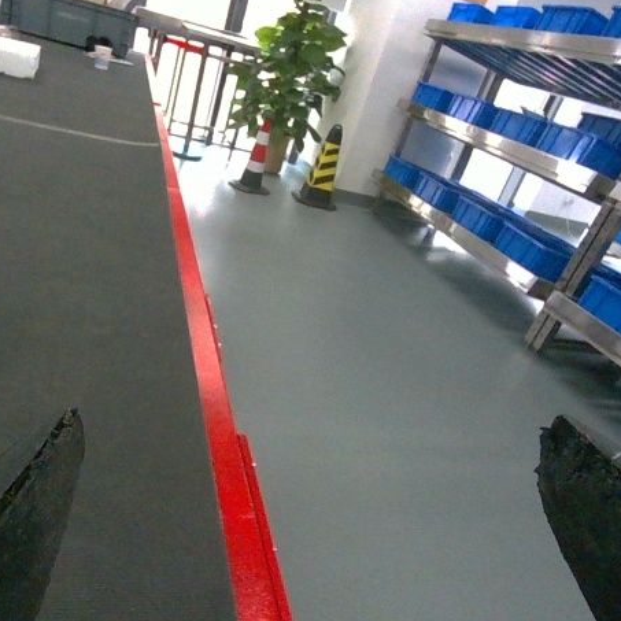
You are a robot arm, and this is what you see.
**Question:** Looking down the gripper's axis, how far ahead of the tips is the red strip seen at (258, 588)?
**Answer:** approx. 144 mm

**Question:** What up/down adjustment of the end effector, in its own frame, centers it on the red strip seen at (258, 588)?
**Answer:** down 275 mm

